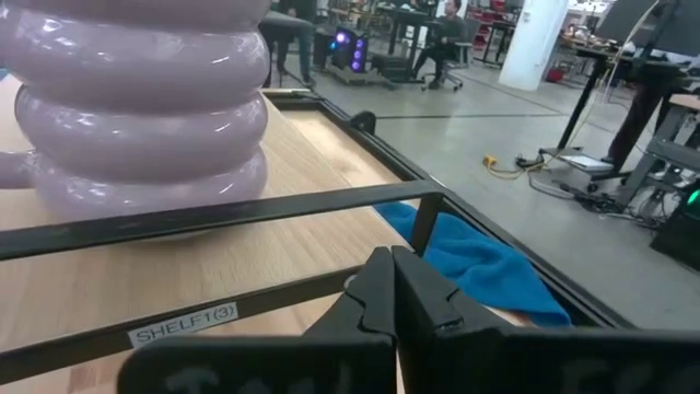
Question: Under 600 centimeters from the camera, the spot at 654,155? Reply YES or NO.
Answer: YES

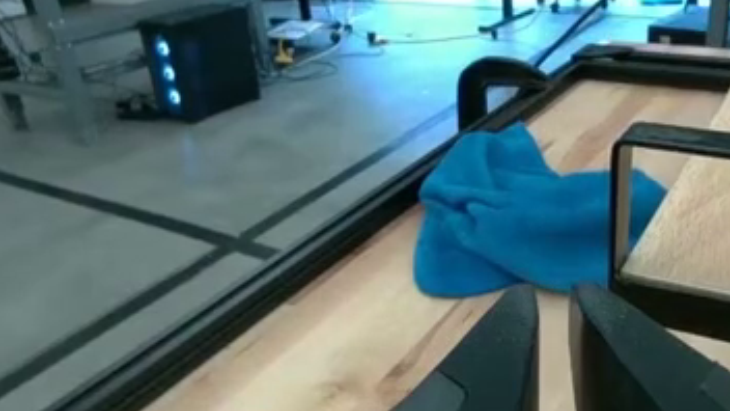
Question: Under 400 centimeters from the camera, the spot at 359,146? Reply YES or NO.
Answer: YES

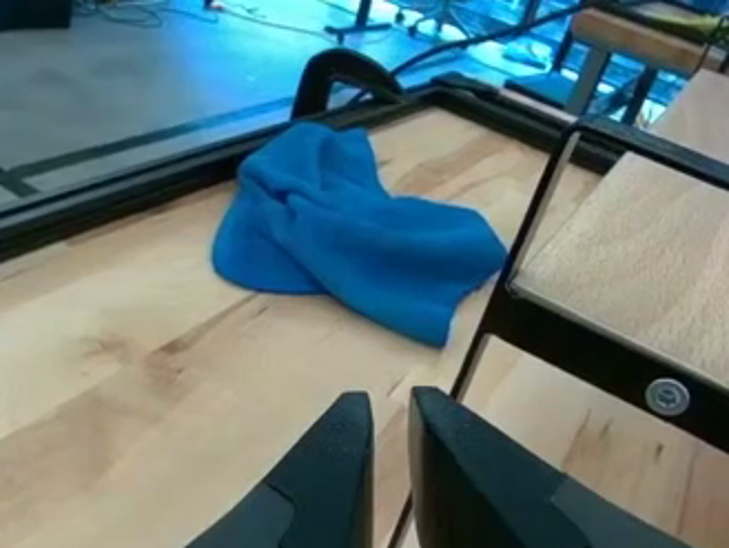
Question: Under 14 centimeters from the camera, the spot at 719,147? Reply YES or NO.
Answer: NO

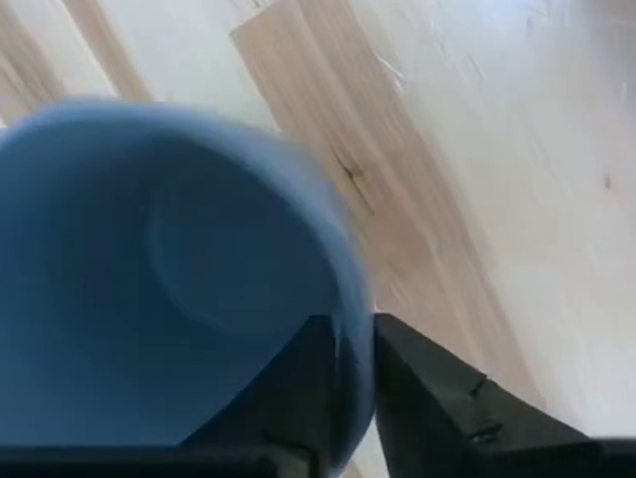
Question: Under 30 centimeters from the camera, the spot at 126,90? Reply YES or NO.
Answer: YES

